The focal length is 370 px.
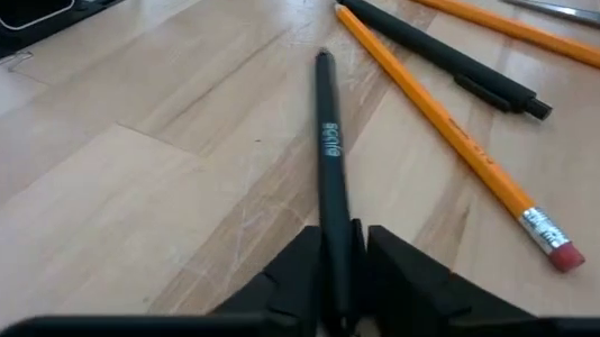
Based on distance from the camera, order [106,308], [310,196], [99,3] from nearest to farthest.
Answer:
[106,308], [310,196], [99,3]

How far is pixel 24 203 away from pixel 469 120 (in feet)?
0.462

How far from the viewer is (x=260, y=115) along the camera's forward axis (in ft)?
0.416

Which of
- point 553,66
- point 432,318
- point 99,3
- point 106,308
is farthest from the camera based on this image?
point 99,3

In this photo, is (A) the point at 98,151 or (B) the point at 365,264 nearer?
(B) the point at 365,264

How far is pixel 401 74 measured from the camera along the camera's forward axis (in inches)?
5.34

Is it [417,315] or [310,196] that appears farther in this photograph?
[310,196]

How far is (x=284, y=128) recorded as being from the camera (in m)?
0.123

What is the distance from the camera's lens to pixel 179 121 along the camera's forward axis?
12.3cm

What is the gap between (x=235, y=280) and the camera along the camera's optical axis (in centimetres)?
8.8

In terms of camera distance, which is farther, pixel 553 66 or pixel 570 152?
pixel 553 66

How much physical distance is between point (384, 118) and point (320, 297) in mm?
67

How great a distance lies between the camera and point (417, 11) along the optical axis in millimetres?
175

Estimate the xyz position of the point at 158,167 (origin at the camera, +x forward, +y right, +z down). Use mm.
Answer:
(111, -43, 0)

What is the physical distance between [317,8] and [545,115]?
0.109 meters

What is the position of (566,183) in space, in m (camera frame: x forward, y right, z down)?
(0.108, 0.081, 0.005)

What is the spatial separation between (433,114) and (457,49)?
4.9cm

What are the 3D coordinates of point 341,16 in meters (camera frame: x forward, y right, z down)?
(0.168, 0.019, -0.070)

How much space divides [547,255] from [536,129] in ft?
0.163

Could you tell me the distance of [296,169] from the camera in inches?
4.39

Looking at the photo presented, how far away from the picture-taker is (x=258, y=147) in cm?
11.7

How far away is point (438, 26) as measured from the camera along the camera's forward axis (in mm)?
167
